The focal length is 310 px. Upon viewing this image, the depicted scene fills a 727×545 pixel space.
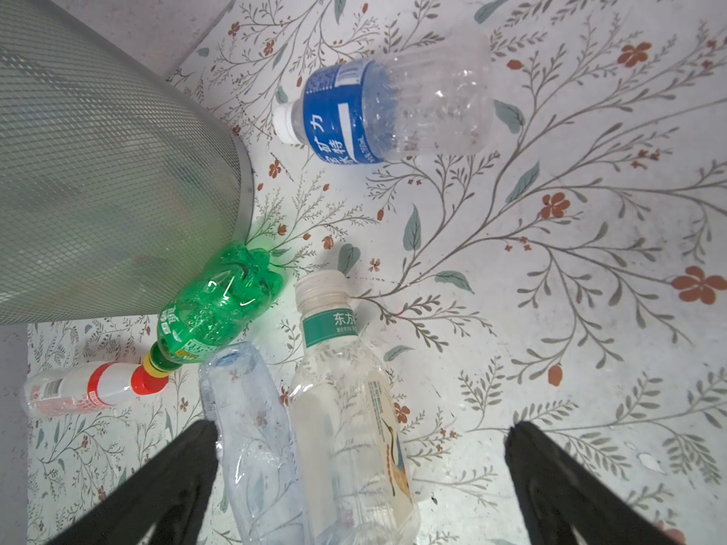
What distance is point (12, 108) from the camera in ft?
0.526

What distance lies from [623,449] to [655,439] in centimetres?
1.5

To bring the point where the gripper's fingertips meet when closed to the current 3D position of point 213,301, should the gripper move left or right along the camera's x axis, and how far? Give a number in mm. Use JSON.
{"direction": "left", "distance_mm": 124}

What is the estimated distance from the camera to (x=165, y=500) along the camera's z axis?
7.3 centimetres

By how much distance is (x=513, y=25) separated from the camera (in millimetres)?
210

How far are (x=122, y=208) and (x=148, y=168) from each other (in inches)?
1.29

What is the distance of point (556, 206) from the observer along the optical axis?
187 millimetres

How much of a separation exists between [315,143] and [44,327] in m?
0.641

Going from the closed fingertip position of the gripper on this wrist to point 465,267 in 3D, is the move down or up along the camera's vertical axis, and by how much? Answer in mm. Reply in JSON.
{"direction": "up", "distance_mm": 52}

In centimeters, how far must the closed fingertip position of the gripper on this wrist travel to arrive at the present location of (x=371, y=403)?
9.5

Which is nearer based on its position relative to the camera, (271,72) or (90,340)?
(271,72)

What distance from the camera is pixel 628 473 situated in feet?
0.526

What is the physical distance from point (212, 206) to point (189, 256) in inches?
1.88

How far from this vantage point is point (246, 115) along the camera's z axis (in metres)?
0.336

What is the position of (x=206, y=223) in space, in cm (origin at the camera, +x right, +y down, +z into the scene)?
(-14.2, -4.2, 27.6)

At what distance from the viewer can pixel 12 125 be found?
6.38 inches

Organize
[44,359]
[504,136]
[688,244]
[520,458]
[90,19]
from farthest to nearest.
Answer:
[44,359]
[90,19]
[504,136]
[688,244]
[520,458]

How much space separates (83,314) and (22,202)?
10.6 centimetres

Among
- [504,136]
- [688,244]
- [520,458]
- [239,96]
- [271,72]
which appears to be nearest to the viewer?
[520,458]

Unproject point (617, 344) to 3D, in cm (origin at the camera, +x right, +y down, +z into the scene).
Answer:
(13.9, 3.6, 16.7)

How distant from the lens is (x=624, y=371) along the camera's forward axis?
0.165 metres

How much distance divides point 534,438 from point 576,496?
0.057 feet

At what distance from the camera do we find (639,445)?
15.9 cm

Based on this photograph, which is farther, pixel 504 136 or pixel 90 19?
pixel 90 19

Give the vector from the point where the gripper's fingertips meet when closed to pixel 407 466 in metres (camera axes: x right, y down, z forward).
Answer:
(0.029, 0.074, 0.113)

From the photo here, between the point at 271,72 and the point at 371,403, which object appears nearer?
the point at 371,403

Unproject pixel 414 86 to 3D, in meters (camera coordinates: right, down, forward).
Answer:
(0.029, -0.101, 0.176)
